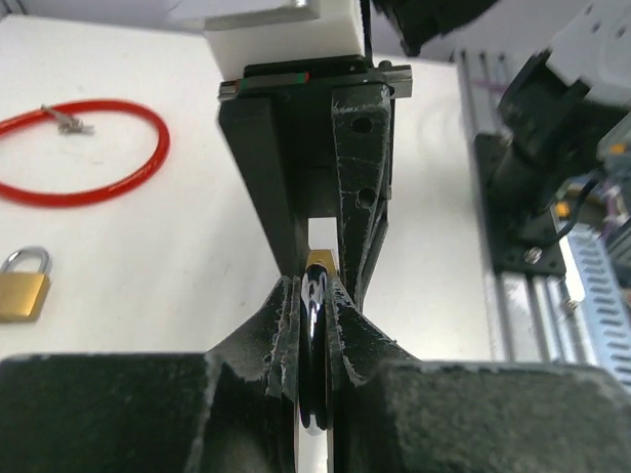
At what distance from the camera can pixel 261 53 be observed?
154mm

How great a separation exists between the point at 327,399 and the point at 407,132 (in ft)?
1.435

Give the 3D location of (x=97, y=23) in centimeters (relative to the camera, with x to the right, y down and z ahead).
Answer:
(-36.1, -35.4, 65.8)

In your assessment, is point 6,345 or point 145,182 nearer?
point 6,345

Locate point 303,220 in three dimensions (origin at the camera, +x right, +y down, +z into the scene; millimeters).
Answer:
(-6, -8, 214)

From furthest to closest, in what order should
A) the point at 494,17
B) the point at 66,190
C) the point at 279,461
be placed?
1. the point at 494,17
2. the point at 66,190
3. the point at 279,461

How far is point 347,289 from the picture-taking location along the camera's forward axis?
0.187 meters

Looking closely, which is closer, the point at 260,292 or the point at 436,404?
the point at 436,404

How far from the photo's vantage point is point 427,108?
0.528m

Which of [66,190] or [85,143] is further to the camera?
[85,143]

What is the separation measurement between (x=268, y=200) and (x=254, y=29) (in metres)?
0.068

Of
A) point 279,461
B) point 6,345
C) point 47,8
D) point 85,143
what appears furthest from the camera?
point 47,8

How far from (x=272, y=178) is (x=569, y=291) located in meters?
0.334

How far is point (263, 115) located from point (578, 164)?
1.022ft

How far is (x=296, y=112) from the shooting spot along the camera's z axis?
0.536 feet

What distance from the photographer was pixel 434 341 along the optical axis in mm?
335

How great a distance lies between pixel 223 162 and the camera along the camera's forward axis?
45.0 centimetres

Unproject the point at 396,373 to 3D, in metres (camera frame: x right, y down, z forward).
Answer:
(0.008, 0.013, 0.038)

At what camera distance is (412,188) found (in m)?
0.439

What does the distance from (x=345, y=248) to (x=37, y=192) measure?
366 millimetres

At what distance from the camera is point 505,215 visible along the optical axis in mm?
414

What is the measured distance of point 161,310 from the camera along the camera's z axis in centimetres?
34.0

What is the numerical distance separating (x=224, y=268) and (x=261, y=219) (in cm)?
19.7
